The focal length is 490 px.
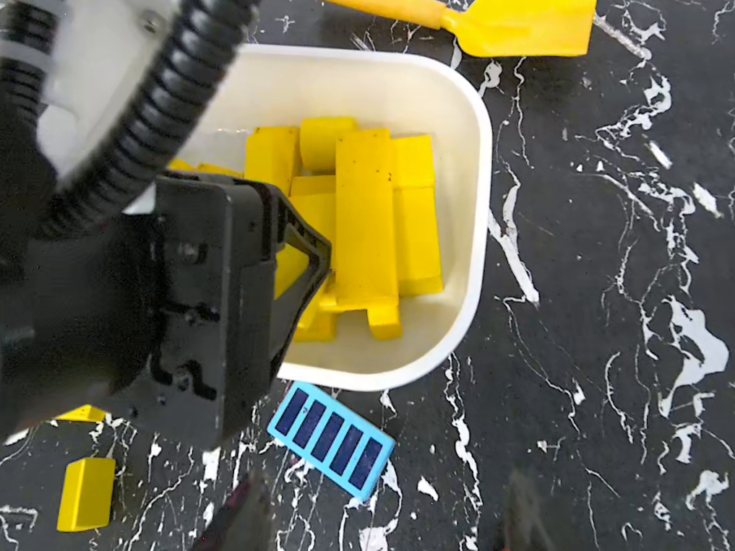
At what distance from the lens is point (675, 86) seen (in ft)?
0.970

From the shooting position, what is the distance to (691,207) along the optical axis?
0.889ft

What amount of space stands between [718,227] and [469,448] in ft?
0.599

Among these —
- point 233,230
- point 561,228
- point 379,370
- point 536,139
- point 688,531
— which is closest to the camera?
point 233,230

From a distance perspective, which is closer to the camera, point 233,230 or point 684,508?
point 233,230

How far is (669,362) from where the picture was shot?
0.814 ft

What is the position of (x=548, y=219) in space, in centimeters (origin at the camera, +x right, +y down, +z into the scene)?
(10.8, -3.2, 28.1)

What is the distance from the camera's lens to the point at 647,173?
0.921 feet

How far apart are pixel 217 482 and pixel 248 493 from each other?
0.189 meters

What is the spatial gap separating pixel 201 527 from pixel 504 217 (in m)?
0.221

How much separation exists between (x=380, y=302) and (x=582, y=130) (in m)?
0.174

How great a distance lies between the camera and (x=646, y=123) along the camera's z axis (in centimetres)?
29.1

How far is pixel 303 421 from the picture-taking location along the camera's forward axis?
251 mm

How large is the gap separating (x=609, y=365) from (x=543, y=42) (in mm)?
191

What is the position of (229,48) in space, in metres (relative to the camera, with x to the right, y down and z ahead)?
(-0.021, -0.033, 0.072)

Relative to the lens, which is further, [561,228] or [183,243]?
[561,228]

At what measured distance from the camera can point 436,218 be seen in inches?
10.23

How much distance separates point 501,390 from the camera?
0.256m

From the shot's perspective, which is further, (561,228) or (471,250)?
(561,228)

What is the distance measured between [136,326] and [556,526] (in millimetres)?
101

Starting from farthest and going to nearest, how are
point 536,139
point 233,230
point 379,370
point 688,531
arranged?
point 536,139 → point 688,531 → point 379,370 → point 233,230

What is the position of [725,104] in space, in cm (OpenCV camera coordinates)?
(22.7, -10.1, 28.7)

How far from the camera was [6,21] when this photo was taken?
9.4 centimetres
